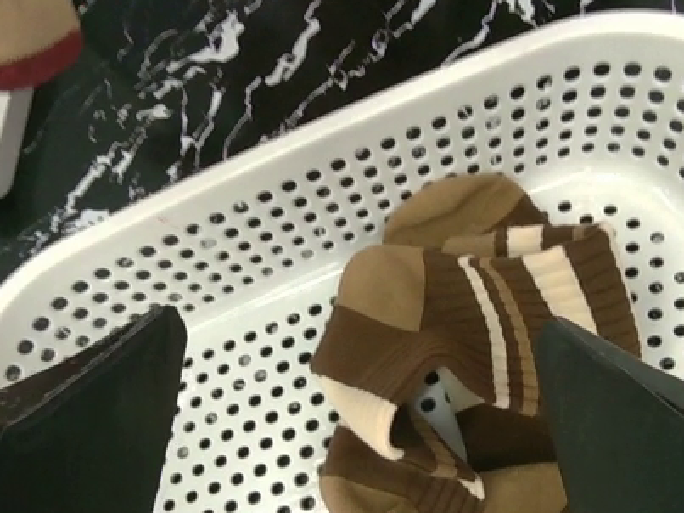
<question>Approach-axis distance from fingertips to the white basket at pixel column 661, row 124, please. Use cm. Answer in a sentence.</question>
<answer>Along the gripper's pointing direction, the white basket lies ahead of the fingertips by 14.2 centimetres.</answer>
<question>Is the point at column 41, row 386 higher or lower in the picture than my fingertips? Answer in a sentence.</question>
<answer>In the picture, the point at column 41, row 386 appears lower than the fingertips.</answer>
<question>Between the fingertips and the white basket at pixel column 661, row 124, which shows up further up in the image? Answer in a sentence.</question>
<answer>In the image, the white basket at pixel column 661, row 124 appears further up.</answer>
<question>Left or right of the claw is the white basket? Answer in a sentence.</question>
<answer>In this image, the white basket sits on the gripper's right.</answer>
